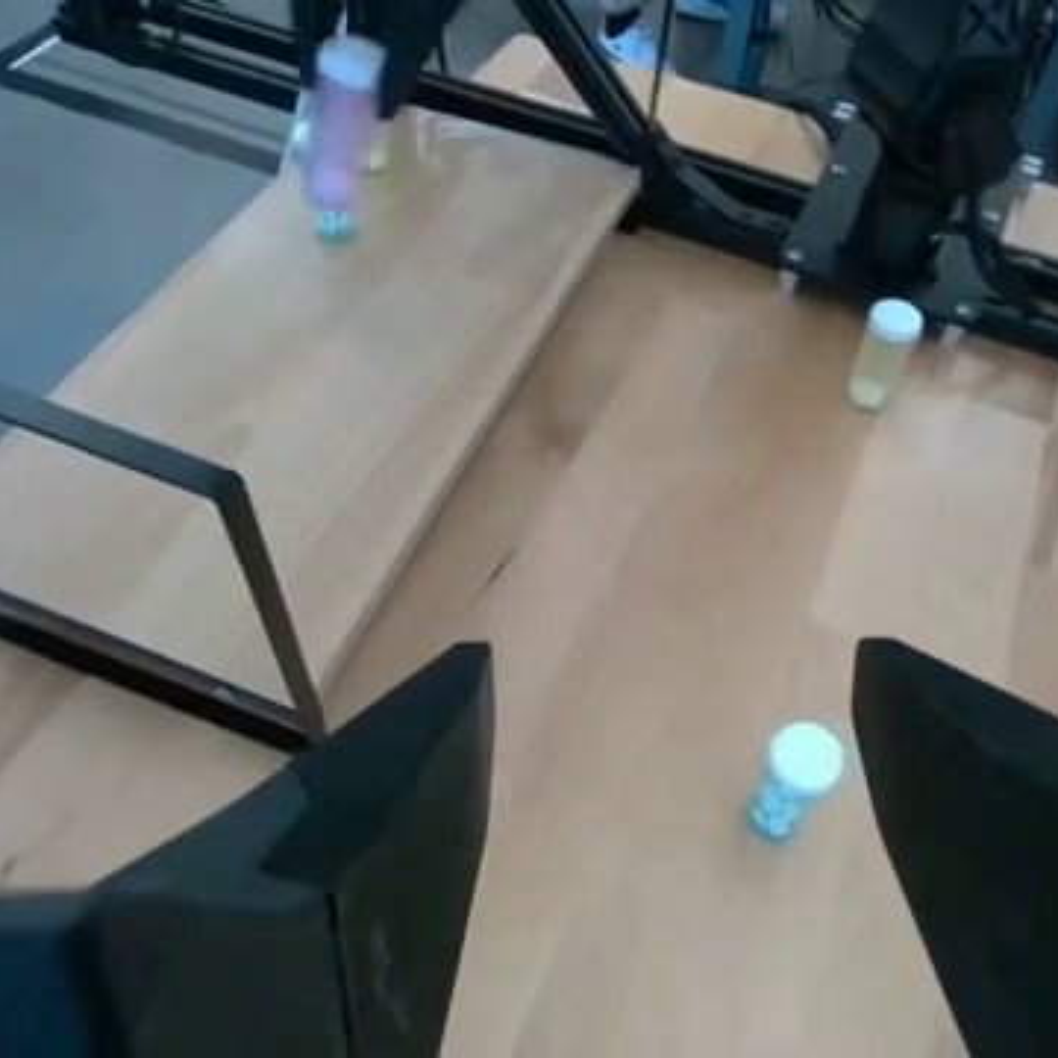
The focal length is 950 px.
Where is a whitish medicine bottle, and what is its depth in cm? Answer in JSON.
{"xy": [894, 321], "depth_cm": 50.7}
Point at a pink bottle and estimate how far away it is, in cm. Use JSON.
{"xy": [348, 54], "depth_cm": 34.8}
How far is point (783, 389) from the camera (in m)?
0.558
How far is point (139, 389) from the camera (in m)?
0.461
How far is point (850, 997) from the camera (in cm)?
35.9
